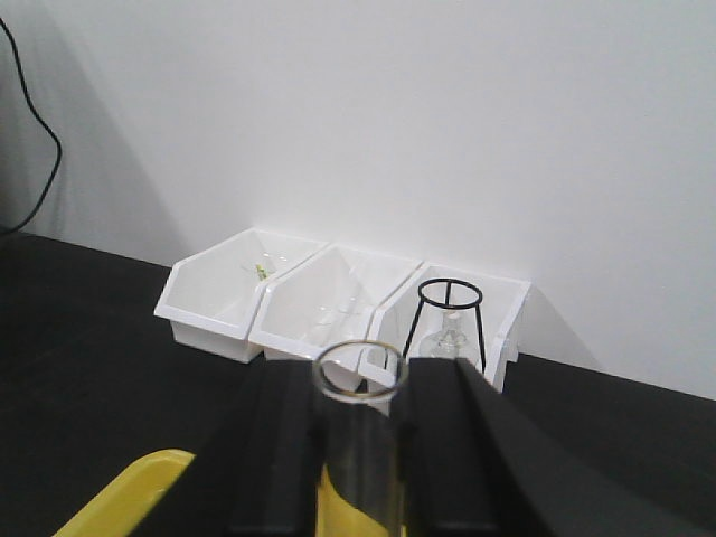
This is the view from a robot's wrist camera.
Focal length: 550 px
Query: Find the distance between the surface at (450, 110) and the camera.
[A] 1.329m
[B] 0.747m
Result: B
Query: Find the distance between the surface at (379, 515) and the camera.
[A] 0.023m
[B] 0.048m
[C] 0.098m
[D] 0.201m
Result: C
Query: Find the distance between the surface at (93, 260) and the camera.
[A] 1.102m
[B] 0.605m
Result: A
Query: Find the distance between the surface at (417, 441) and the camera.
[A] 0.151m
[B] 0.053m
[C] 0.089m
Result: C
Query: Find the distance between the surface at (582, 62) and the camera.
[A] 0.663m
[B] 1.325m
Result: A
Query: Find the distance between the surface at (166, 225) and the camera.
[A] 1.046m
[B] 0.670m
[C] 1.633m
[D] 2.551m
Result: A
